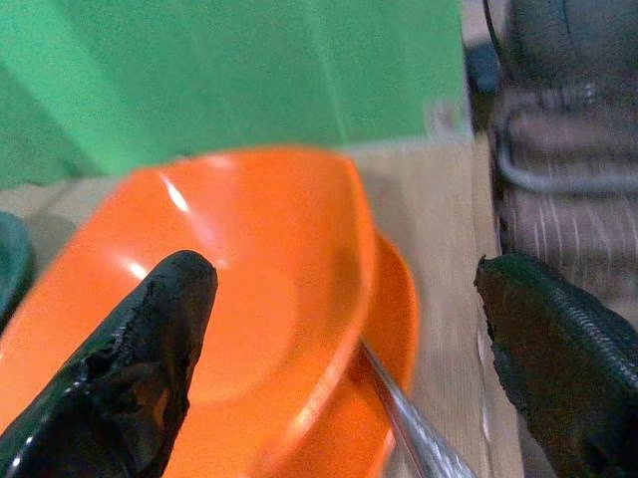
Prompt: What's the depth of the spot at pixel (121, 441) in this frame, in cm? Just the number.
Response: 6.1

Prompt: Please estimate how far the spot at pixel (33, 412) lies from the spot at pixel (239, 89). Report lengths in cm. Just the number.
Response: 24.2

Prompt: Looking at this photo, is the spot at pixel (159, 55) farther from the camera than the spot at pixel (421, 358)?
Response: yes

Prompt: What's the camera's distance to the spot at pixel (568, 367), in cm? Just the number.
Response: 6.6

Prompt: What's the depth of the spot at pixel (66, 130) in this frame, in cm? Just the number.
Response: 33.1

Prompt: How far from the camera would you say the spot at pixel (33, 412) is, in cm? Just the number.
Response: 5.4

